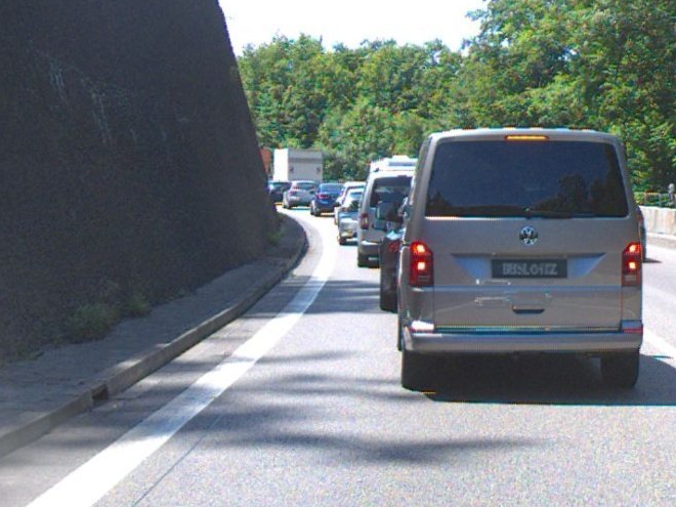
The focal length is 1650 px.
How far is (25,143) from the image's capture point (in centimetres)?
1550

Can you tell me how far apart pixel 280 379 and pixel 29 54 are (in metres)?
5.06

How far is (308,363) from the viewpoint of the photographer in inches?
575

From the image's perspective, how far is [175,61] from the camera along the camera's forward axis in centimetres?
2807

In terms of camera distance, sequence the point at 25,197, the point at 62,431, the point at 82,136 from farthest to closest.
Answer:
1. the point at 82,136
2. the point at 25,197
3. the point at 62,431

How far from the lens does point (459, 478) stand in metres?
8.67

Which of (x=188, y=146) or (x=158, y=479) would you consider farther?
(x=188, y=146)

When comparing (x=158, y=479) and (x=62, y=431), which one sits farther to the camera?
(x=62, y=431)

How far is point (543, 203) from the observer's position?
11978 millimetres

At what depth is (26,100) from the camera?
52.5 feet

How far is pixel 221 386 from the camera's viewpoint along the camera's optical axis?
12867mm

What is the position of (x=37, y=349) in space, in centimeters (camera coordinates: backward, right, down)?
(-1365, -240, 73)

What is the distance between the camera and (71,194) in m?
16.7

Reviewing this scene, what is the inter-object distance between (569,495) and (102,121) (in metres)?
12.1

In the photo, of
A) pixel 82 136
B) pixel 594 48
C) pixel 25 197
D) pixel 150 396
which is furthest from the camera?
pixel 594 48

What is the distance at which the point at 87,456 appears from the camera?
31.0 feet

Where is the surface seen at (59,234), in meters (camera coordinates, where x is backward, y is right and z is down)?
(-15.84, -2.58, -0.18)

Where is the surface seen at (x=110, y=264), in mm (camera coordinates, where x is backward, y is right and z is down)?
(-17762, -2380, 108)

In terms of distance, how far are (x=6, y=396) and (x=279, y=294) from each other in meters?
12.9

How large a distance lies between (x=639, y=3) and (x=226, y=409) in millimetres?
56481

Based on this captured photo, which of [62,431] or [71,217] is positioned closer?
[62,431]

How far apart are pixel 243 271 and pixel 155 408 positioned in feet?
50.6

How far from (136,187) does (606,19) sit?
4858 centimetres
